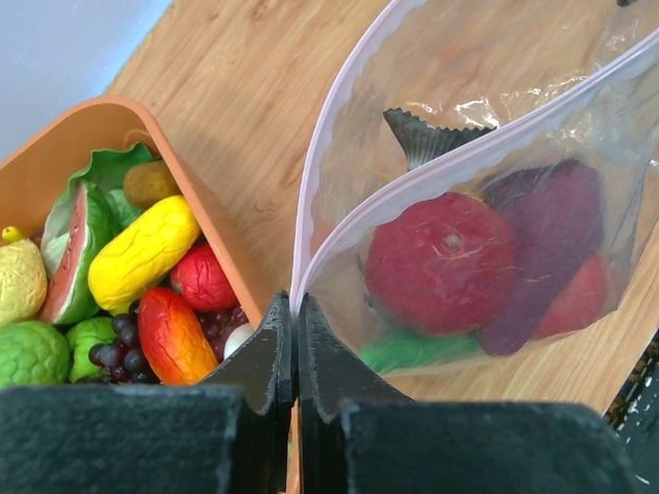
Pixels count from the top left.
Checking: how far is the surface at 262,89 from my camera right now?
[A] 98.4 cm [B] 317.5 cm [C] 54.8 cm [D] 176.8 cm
[C] 54.8 cm
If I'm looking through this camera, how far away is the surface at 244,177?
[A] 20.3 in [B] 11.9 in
[A] 20.3 in
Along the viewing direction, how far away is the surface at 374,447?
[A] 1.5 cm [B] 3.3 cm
[B] 3.3 cm
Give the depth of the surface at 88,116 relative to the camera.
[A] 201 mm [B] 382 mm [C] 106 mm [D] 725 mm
[B] 382 mm
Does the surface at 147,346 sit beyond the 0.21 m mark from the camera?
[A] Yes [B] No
[A] Yes
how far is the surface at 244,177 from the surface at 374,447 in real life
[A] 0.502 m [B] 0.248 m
[A] 0.502 m
